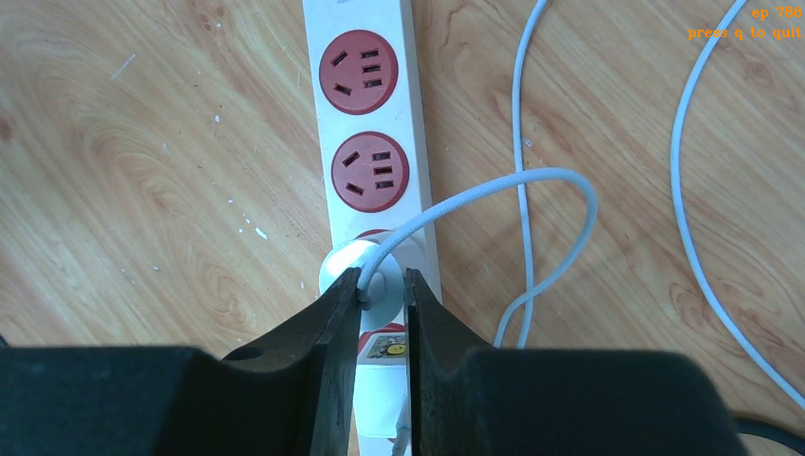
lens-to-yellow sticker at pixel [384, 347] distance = 17.3 cm
